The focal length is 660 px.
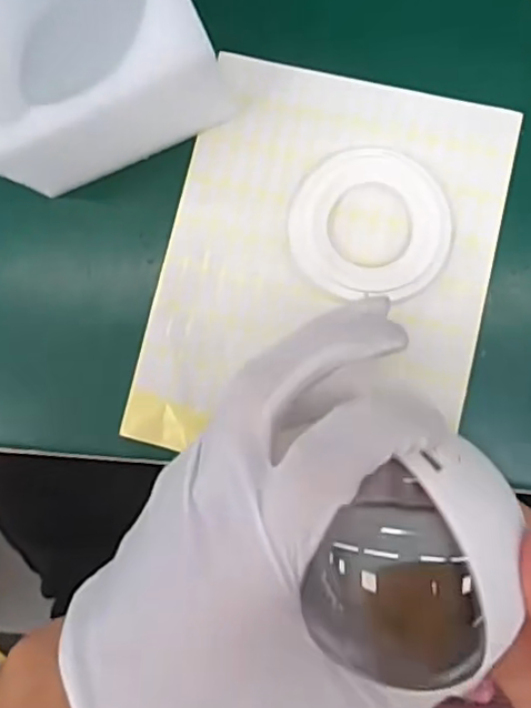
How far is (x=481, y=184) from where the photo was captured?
0.301m

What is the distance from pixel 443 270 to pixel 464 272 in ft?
0.033

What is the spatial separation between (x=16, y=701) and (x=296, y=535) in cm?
13.1

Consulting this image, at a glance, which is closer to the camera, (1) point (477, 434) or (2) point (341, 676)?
(2) point (341, 676)

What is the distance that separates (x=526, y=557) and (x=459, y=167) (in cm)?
17.1

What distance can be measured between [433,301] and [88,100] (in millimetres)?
175

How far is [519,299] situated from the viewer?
47.4 centimetres

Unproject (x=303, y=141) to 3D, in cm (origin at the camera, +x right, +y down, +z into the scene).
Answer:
(1.9, -10.4, 30.6)

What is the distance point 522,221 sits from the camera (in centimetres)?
45.6

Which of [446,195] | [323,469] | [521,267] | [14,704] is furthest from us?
[521,267]

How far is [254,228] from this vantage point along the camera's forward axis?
1.020 ft

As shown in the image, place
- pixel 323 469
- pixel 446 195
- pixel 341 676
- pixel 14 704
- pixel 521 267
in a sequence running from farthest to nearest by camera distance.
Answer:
1. pixel 521 267
2. pixel 446 195
3. pixel 14 704
4. pixel 341 676
5. pixel 323 469

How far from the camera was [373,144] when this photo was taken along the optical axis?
0.304 meters

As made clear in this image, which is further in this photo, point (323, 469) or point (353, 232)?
point (353, 232)

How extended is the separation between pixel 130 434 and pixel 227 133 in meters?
0.151

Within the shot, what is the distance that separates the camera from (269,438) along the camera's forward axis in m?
0.216

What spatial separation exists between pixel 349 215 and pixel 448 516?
14.9 cm

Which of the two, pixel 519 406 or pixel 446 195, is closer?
pixel 446 195

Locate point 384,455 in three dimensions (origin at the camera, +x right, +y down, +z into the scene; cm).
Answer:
(3.5, 2.7, 20.7)

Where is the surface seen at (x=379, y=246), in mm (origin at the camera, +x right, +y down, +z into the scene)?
(52, -52, 304)

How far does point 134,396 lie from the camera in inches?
12.59

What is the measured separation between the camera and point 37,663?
26.2 centimetres

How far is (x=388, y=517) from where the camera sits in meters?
0.219
